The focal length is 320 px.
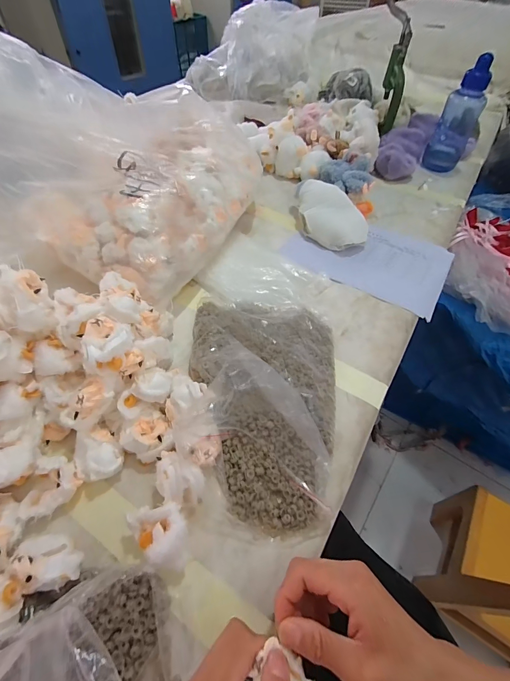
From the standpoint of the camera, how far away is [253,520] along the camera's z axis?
34.1 cm

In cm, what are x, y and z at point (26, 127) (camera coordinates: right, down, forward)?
(-33.7, -31.3, 47.6)

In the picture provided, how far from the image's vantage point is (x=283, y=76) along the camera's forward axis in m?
1.078

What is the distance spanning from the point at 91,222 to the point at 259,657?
1.766 ft

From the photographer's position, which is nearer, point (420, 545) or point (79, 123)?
point (79, 123)

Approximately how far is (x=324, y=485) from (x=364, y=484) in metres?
0.786

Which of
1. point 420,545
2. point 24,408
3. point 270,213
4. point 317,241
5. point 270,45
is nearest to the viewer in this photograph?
point 24,408

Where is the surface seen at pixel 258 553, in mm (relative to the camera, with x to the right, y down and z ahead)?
(4, 217, 329)

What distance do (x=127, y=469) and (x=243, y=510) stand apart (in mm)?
144

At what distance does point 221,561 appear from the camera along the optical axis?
1.067ft

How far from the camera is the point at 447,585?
2.410 ft

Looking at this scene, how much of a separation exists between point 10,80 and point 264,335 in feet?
1.704

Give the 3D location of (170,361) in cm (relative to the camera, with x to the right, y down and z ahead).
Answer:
(-12.3, 3.0, 46.6)

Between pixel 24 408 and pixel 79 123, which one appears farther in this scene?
pixel 79 123

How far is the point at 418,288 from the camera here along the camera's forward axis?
0.590 metres

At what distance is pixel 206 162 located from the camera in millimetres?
571

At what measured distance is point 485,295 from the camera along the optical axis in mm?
724

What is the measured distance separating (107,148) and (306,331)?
441mm

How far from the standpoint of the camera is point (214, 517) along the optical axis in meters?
0.349

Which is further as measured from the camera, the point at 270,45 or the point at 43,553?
the point at 270,45

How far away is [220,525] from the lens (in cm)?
34.5

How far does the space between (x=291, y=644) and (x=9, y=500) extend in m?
0.309

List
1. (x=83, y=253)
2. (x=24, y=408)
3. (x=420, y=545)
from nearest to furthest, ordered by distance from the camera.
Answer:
(x=24, y=408) → (x=83, y=253) → (x=420, y=545)
